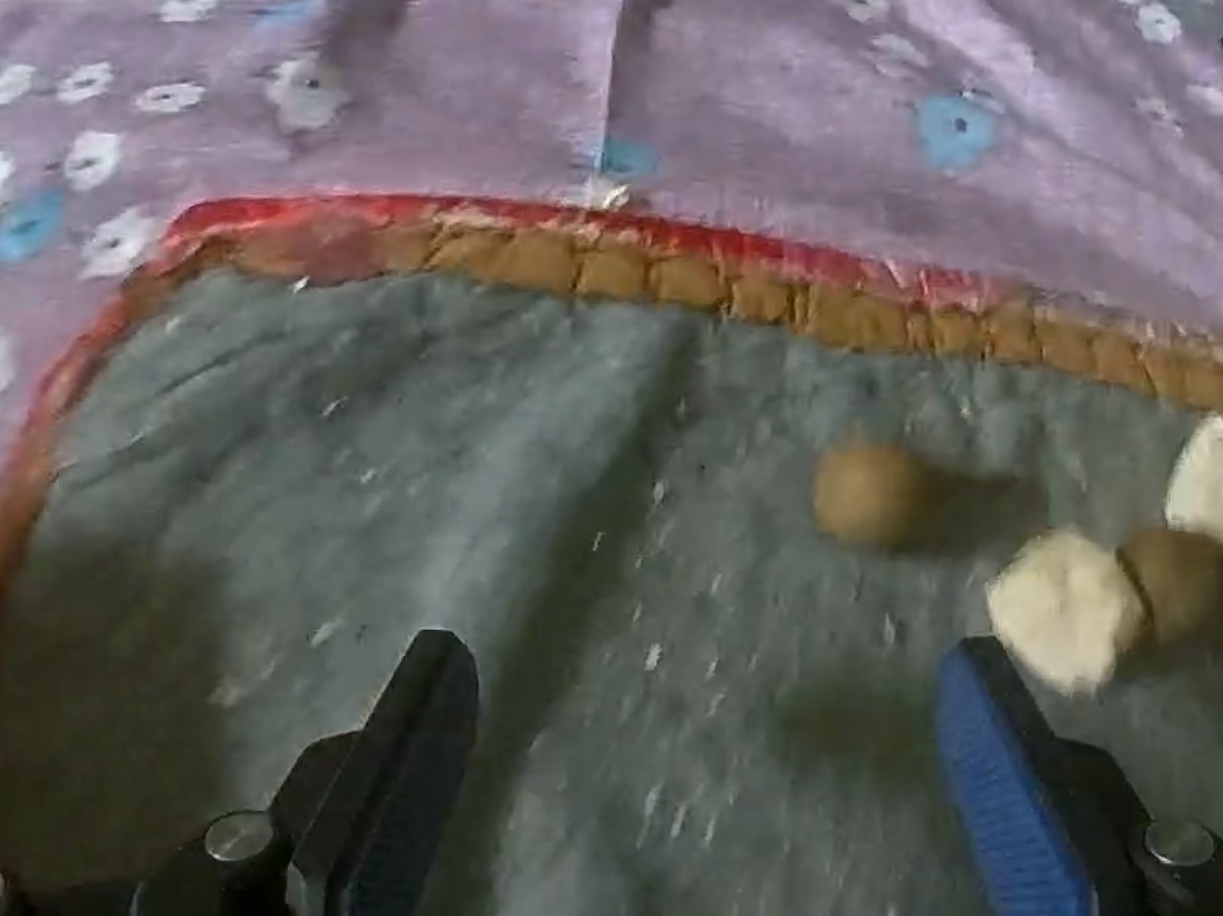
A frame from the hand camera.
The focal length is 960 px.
Operator: Looking at the brown round fruit seen at (873, 489), how wide is it, in inches?
Robot: 0.8 in
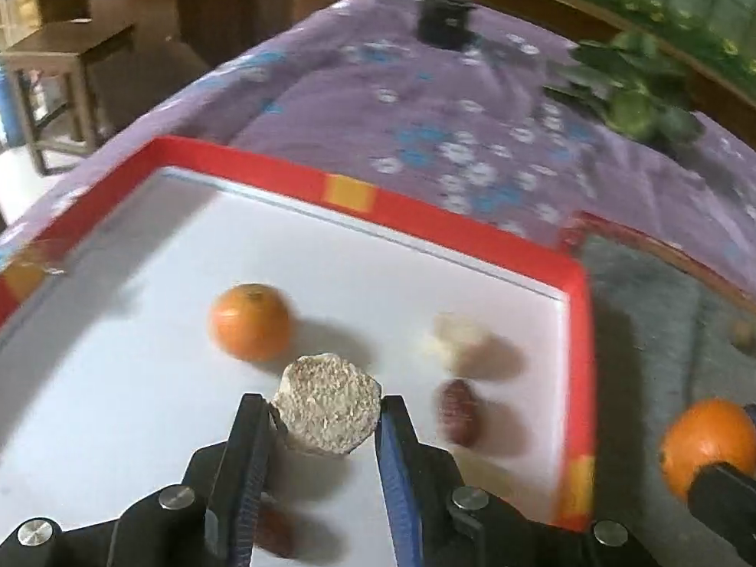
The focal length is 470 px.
Operator: Looking at the orange seen at (250, 319), how wide is it, in inches?
Robot: 1.3 in
